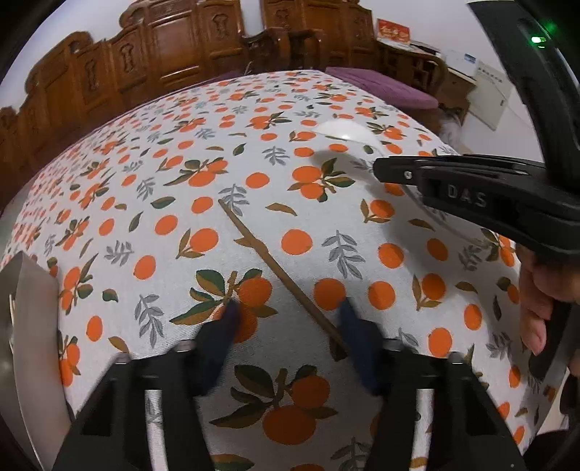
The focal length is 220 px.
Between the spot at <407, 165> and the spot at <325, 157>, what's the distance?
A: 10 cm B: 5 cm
A: 10 cm
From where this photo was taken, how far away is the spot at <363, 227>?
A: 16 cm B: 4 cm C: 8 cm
A: 16 cm
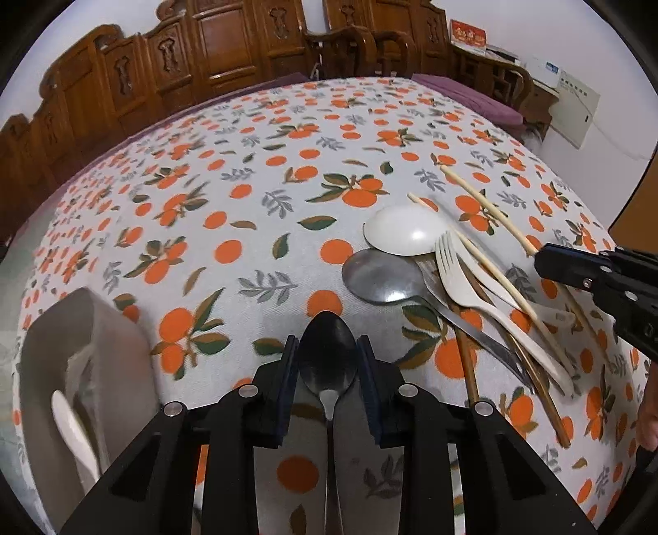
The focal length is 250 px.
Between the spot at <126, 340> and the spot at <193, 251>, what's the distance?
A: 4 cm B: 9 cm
B: 9 cm
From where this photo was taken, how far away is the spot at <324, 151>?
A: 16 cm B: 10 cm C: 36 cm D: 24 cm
D: 24 cm
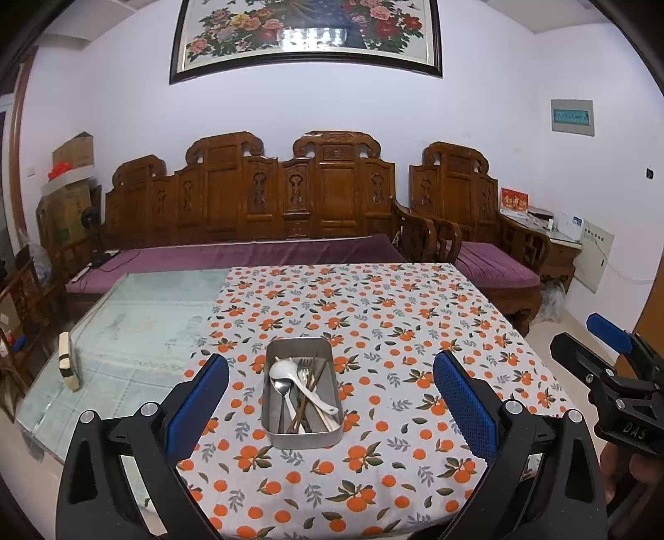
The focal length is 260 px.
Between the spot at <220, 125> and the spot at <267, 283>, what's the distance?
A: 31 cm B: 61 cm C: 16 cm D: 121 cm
D: 121 cm
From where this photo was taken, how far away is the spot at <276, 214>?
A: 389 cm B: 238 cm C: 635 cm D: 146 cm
D: 146 cm
